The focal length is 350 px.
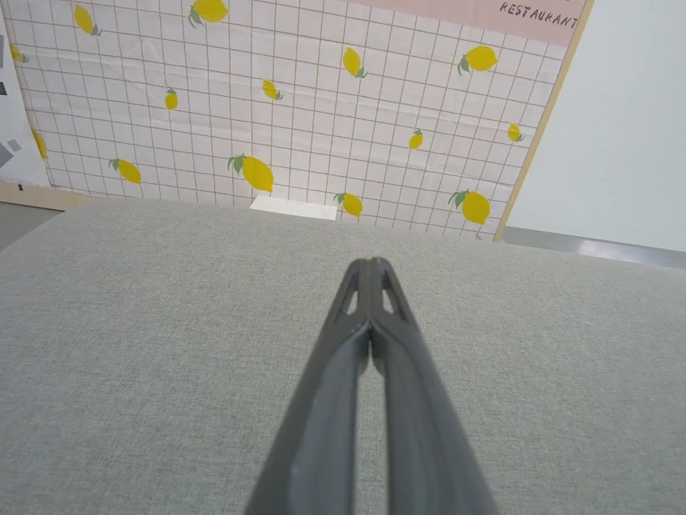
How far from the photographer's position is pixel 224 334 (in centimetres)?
25.5

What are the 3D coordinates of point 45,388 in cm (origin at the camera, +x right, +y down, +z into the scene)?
(-17.6, 7.7, 20.8)

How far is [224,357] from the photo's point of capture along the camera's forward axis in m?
0.240

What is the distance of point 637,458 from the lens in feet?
0.679

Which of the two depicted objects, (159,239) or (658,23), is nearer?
(159,239)

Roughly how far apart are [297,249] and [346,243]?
5.6cm

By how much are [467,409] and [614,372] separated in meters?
0.140

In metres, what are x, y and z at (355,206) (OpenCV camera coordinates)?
(0.034, -0.141, 0.946)

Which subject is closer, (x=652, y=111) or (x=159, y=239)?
(x=159, y=239)

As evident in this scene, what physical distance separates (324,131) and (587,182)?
32.80 inches

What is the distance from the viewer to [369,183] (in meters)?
0.908

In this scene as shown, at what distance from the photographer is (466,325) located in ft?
0.948

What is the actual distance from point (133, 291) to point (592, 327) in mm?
398

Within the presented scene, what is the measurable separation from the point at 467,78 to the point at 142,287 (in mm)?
775

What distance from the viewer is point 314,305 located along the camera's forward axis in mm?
290

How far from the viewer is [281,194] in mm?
938

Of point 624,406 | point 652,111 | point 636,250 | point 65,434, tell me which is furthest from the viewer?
point 636,250

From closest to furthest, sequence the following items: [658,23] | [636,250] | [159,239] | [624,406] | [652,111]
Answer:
1. [624,406]
2. [159,239]
3. [658,23]
4. [652,111]
5. [636,250]

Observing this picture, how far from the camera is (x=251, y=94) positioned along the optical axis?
0.799 m

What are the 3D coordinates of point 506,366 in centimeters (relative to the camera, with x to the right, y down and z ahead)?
(12.2, 8.1, 25.7)

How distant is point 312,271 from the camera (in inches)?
12.96

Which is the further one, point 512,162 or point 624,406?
point 512,162

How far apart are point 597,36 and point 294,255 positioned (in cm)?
101.4
